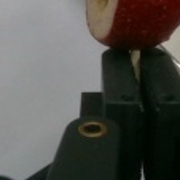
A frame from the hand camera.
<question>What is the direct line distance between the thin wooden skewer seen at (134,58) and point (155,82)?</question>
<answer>About 1.6 cm.</answer>
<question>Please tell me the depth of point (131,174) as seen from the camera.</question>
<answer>That's 8.1 cm.</answer>
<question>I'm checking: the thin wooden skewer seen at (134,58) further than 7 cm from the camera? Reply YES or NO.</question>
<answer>YES.</answer>
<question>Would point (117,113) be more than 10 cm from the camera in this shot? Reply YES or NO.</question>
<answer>NO.</answer>
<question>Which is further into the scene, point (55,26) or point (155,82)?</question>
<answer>Point (55,26), it's more distant.</answer>
